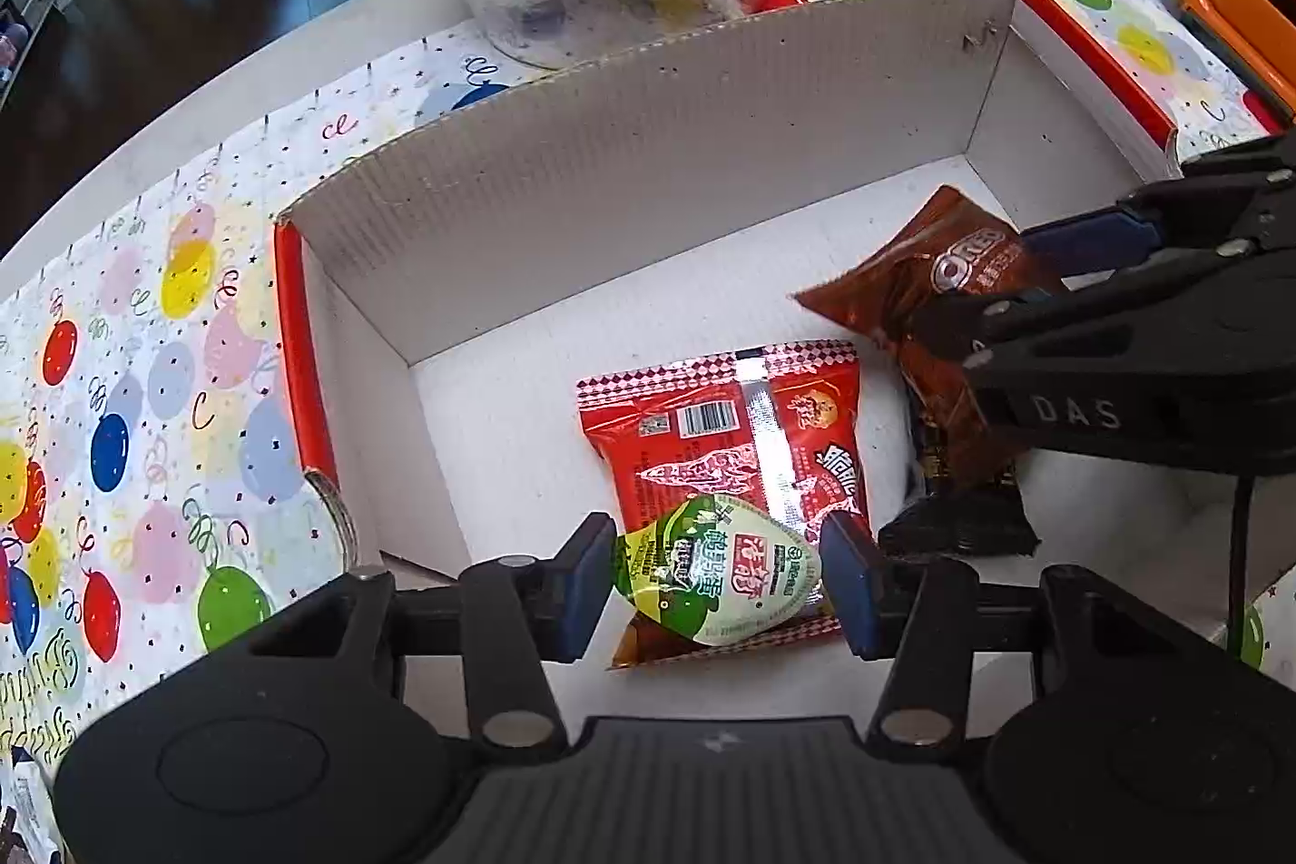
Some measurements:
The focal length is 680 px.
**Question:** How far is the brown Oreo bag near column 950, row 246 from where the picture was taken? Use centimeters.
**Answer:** approx. 20.6 centimeters

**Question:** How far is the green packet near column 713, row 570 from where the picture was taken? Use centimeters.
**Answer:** approx. 14.7 centimeters

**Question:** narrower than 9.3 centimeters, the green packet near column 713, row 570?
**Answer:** yep

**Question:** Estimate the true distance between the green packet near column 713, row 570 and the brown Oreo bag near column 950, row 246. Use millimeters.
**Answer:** approx. 127 millimeters

